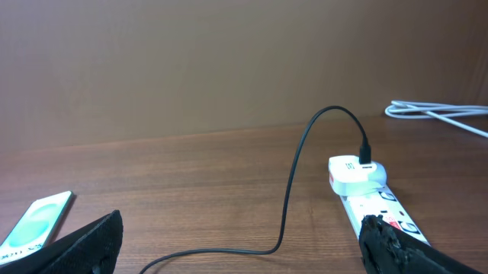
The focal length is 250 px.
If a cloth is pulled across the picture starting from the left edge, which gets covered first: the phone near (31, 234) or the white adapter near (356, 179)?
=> the phone
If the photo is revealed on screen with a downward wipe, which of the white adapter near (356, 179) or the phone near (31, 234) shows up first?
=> the white adapter
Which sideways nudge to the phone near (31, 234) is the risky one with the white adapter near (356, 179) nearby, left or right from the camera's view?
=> right
